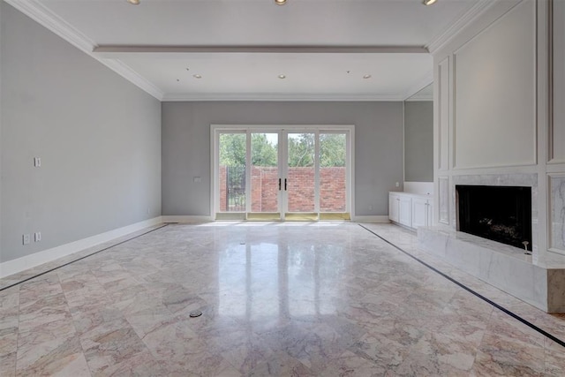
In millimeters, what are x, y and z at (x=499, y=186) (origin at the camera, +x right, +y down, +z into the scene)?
(2522, -21, 2998)

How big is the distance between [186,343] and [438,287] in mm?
2406

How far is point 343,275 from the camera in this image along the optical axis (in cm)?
297

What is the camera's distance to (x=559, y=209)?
7.70 ft

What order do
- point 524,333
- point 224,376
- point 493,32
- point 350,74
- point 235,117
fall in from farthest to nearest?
1. point 235,117
2. point 350,74
3. point 493,32
4. point 524,333
5. point 224,376

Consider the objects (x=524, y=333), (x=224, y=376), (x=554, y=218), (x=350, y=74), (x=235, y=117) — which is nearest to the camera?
(x=224, y=376)

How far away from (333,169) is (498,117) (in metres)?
4.18

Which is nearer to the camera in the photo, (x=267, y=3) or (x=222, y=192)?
(x=267, y=3)

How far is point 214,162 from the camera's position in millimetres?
6918

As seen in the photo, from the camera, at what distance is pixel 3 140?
292cm

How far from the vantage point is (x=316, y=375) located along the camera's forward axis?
1433 millimetres

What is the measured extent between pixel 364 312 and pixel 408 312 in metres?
0.36

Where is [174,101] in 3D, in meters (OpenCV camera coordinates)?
(-2.87, -2.30, 6.85)

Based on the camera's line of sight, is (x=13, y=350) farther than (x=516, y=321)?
No

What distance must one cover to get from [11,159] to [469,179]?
5699 mm

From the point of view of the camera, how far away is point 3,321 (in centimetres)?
198

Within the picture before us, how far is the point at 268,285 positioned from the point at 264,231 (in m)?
2.93

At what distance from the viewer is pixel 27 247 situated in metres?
3.22

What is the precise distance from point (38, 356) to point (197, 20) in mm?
3889

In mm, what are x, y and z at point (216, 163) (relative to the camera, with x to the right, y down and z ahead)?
(-1779, -669, 6969)

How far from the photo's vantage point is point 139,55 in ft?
14.3

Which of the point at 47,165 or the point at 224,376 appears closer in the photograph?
the point at 224,376

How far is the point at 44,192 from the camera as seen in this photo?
343 centimetres
